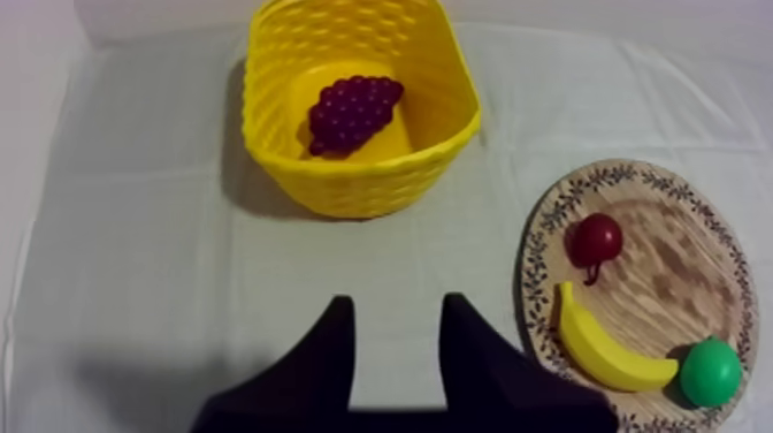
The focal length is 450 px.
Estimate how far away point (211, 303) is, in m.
0.375
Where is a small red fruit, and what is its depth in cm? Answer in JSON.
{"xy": [597, 240], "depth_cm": 38.3}
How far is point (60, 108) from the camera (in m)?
0.455
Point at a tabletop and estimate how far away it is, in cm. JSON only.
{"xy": [139, 265], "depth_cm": 38.4}
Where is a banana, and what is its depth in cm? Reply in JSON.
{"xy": [604, 352], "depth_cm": 33.3}
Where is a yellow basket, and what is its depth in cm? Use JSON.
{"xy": [357, 190], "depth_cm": 35.2}
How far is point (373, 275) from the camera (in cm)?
39.8
